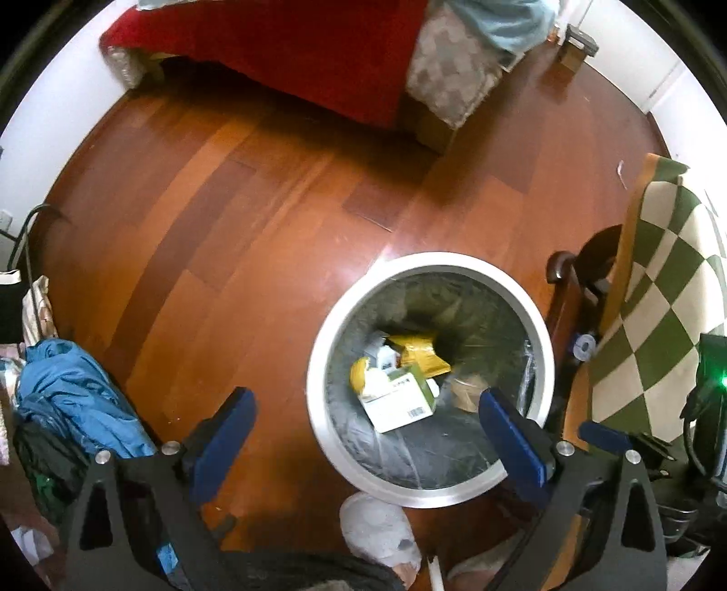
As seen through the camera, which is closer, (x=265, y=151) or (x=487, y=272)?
(x=487, y=272)

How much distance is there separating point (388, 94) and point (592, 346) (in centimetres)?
62.0

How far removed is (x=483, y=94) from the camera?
0.342 metres

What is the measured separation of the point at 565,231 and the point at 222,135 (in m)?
0.987

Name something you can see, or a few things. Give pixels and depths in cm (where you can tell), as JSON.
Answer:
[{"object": "red cover", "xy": [296, 49]}, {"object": "yellow bag", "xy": [420, 350], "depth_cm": 41.1}, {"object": "green checked cloth", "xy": [658, 318]}, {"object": "grey sock", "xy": [376, 532], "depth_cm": 37.4}]

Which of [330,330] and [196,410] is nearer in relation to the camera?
[330,330]

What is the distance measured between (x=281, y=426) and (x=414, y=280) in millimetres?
385

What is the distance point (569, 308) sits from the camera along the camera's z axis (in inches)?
18.33

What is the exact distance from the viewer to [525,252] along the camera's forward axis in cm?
56.0

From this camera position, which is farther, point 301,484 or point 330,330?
point 301,484

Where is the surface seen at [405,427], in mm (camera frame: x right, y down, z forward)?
(62, 184, 399)

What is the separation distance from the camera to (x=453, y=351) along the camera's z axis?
0.409m

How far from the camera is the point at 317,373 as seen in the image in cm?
22.8

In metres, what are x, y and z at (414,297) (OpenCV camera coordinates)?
(0.057, -0.013, 0.323)

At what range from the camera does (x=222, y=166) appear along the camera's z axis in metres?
0.586

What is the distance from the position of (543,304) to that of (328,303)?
1.552 ft

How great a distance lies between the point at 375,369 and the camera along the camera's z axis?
0.420m

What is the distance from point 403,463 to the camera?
283 millimetres
